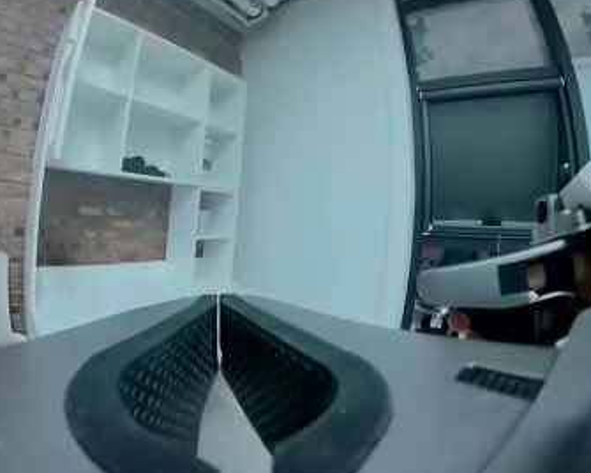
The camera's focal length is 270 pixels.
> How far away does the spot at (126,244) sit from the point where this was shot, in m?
1.202 meters
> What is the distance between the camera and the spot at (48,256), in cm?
85.9 centimeters
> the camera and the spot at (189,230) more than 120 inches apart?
no
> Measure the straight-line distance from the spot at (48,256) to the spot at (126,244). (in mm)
398 millimeters
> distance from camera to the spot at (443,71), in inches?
56.6 inches
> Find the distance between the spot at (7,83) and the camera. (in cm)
53.2 centimeters
